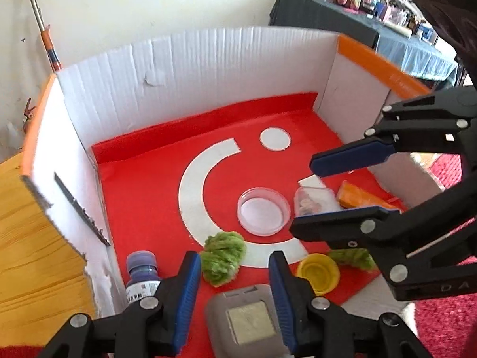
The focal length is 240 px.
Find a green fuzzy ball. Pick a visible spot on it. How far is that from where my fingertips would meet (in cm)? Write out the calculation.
Where the fingertips would meet: pixel (234, 259), depth ≈ 13.1 cm
Green fuzzy ball: pixel (223, 256), depth ≈ 15.2 cm
Forward = object depth - fingertip depth = 15.2 - 13.1 = 2.1 cm
Right of the fingertips ≈ -0.7 cm
Down from the fingertips ≈ 0.4 cm
Total distance = √(forward² + right² + down²) = √(2.1² + (-0.7)² + 0.4²) = 2.2 cm
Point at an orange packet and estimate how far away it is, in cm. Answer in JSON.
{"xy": [362, 196], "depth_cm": 20.5}
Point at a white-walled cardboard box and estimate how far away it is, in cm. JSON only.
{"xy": [194, 72], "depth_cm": 19.1}
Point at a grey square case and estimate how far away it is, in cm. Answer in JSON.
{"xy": [247, 322], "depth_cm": 12.7}
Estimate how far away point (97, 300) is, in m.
0.107
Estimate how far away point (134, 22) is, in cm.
83.1
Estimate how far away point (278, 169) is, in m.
0.230
